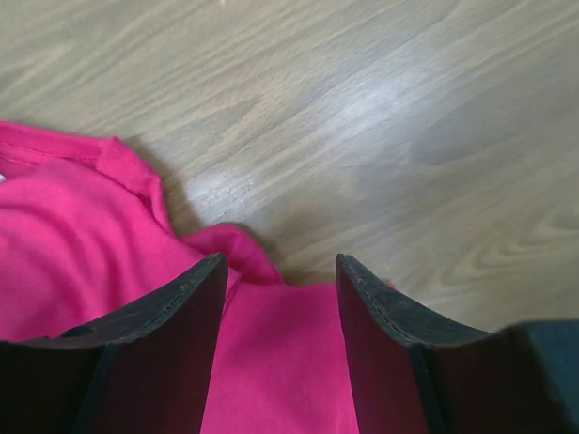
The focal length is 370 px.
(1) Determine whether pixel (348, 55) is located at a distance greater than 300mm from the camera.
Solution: No.
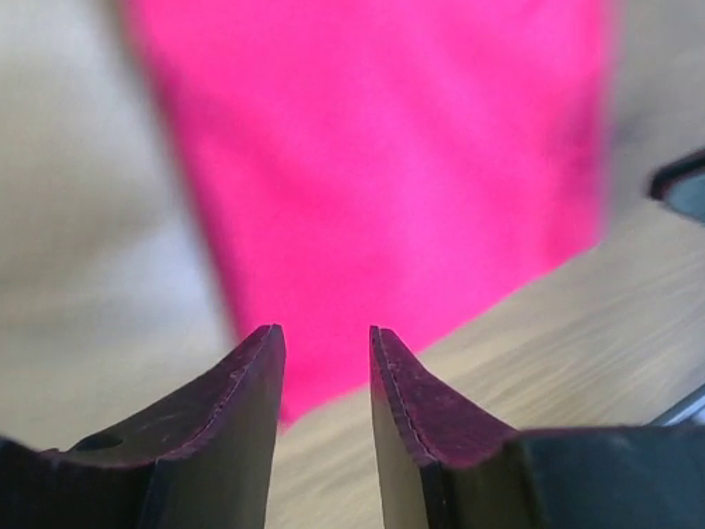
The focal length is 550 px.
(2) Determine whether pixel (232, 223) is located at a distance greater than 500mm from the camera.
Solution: No.
